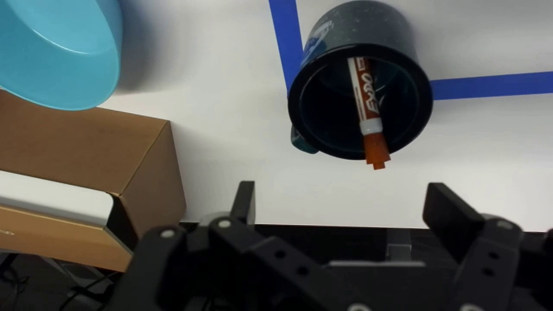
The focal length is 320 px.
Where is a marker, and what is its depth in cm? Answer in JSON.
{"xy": [366, 93], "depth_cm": 24.9}
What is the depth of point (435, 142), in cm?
36.2
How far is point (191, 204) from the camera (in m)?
0.54
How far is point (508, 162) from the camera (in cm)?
36.6
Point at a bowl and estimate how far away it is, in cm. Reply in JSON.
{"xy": [60, 55], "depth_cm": 33.9}
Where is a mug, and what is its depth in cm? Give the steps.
Pixel: (367, 27)
Edges: (300, 66), (433, 99)
Span in the image = √((433 − 300)² + (99 − 66)²) = 137 px
Physical span ≈ 9.4 cm
Depth = focal length × physical span ÷ span in the image = 320 × 9.4 ÷ 137 = 22.0 cm
